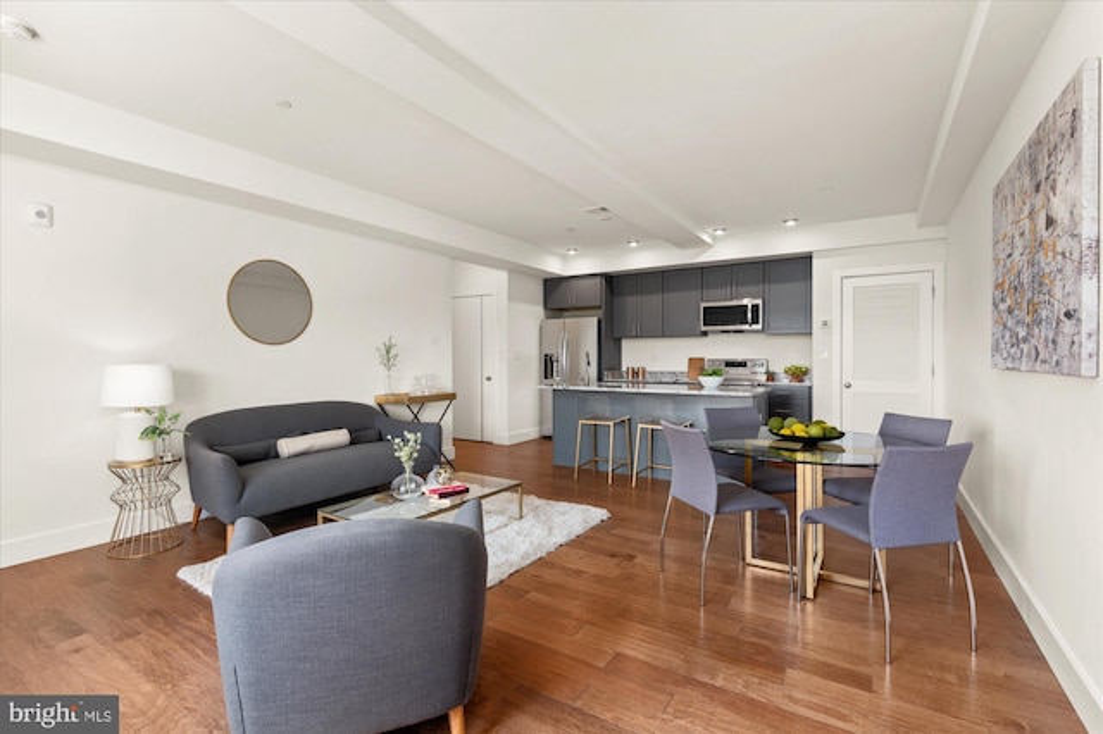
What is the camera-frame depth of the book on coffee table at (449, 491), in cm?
330.3
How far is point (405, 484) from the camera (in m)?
3.378
